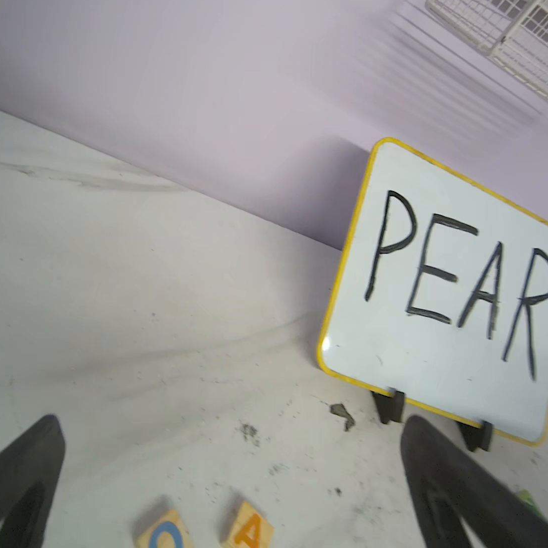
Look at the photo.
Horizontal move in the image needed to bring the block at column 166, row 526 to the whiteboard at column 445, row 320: right.
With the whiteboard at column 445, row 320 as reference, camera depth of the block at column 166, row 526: closer.
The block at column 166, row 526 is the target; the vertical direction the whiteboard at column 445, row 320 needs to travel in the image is down.
